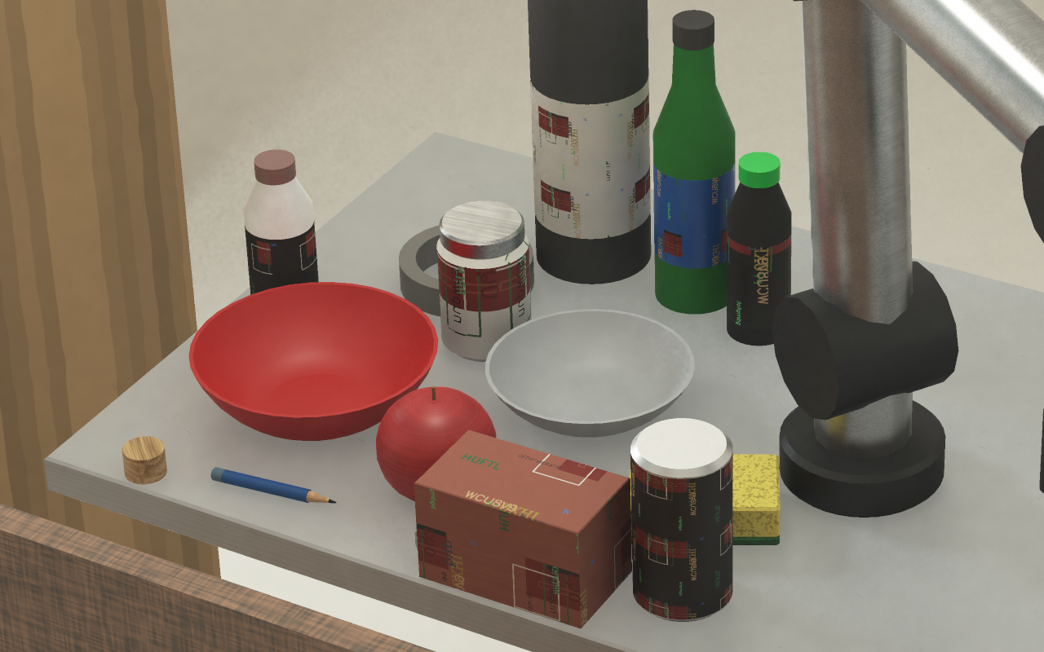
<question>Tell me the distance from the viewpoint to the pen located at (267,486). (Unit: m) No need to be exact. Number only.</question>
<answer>2.5</answer>
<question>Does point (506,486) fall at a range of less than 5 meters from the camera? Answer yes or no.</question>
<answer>Yes.</answer>
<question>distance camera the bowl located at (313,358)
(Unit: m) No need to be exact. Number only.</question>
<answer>2.6</answer>
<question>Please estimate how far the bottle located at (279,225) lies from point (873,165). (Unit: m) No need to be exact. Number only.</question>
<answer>0.5</answer>
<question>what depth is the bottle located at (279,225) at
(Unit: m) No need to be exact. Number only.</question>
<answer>2.6</answer>
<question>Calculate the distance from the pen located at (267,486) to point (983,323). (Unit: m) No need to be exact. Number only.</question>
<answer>0.6</answer>
